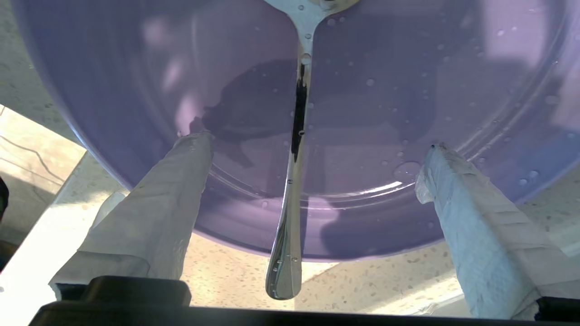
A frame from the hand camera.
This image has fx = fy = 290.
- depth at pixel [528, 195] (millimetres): 131
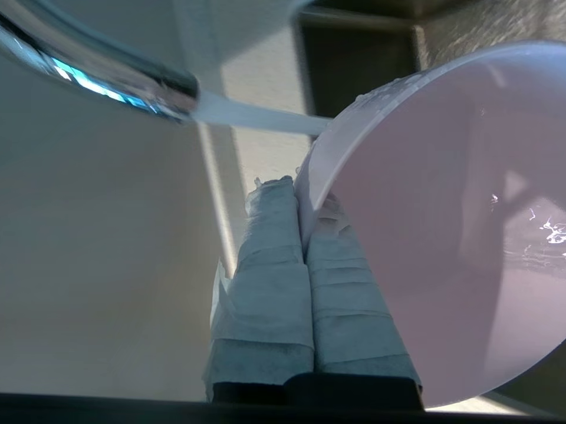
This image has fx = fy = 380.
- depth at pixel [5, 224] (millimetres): 406
